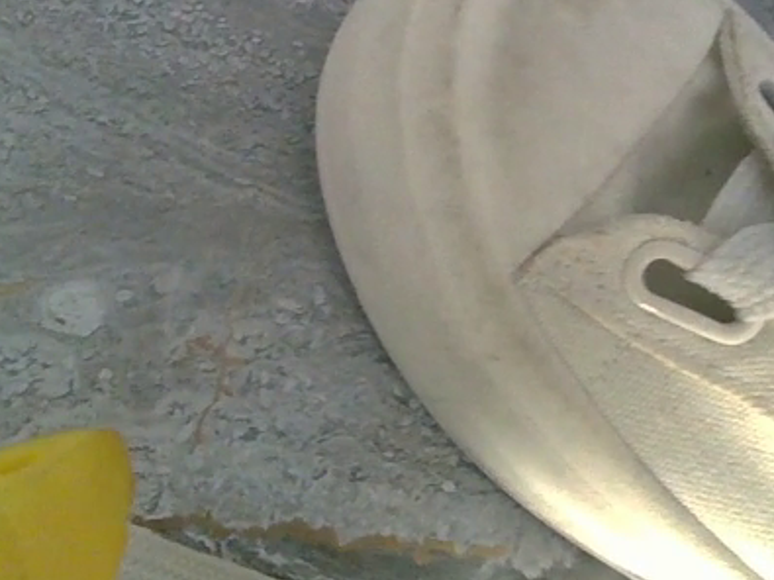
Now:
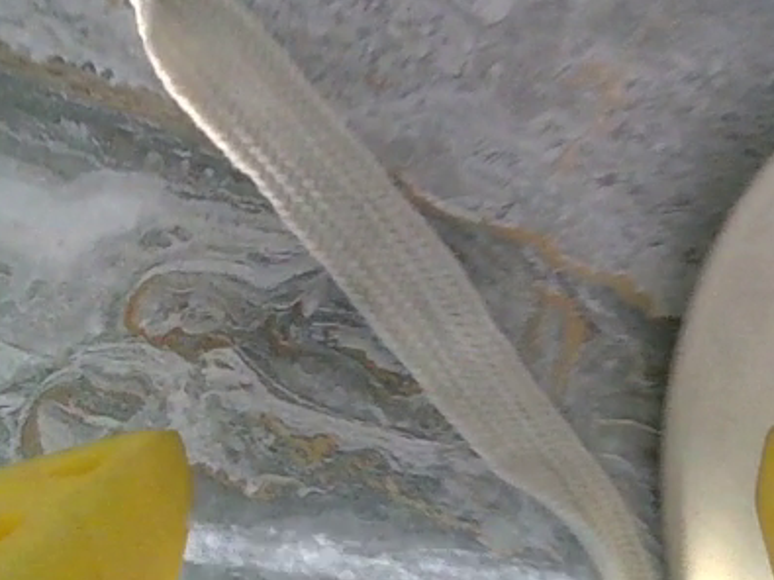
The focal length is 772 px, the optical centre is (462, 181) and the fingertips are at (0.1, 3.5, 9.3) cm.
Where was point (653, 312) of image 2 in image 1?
[339, 542]
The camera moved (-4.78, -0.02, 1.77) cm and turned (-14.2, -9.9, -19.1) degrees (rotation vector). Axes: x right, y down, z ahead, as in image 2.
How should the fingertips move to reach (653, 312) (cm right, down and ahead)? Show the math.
Same point in image 1: (339, 542)
Lens distortion: small
Without the rotation = (339, 542) rotated by (14.2, 9.9, 19.1) degrees = (405, 295)
Parallax in x = 405 − 653 = -248 px
Pixels from centre = 405 − 462 = -57 px
Depth = (focal length × move right − pixels from centre × move ahead) ÷ parallax = (772 × (-4.78) − (-57) × 1.77) ÷ (-248) = (-3690.16 − (-100.89)) ÷ (-248) = -3589.27 ÷ (-248) = 14.5 cm
Right of the camera = (x − centre x) × depth ÷ focal length = (653 − 462) × 14.5 ÷ 772 = 3.6 cm
Down from the camera = (y − centre y) × depth ÷ focal length = (312 − 181) × 14.5 ÷ 772 = 2.5 cm
Offset = (right, down, depth) − fingertips = (3.6, 2.5, 14.5) − (0.1, 3.5, 9.3) = (3.5, -1.0, 5.2) cm
Between the fingers? no
